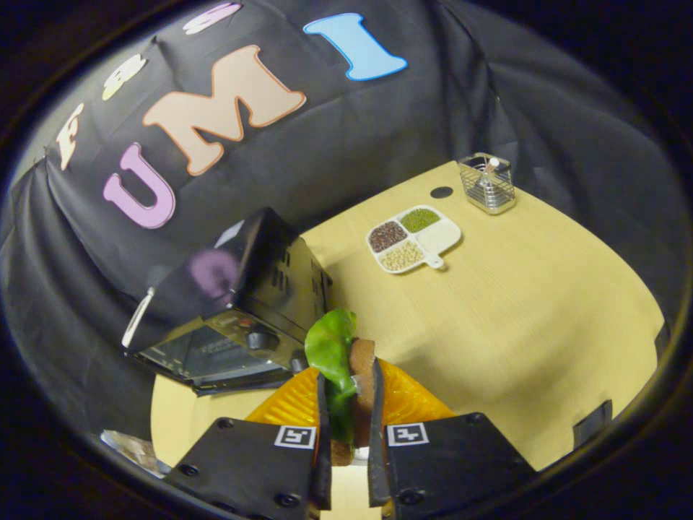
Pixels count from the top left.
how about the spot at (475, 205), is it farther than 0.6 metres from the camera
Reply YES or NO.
NO

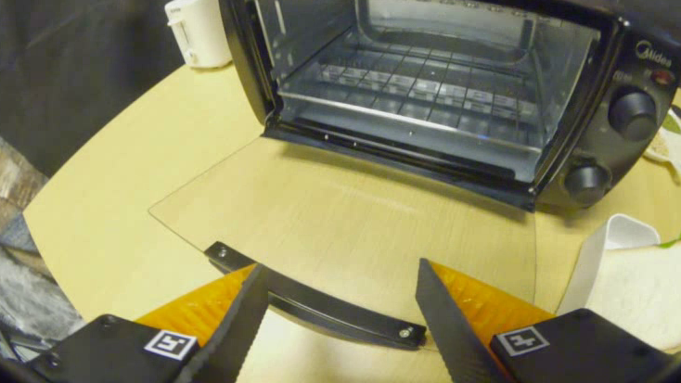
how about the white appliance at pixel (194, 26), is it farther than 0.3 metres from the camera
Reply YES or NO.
YES

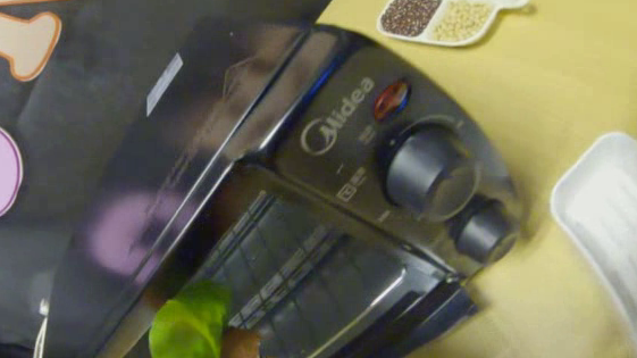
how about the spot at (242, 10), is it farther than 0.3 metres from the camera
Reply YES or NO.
YES

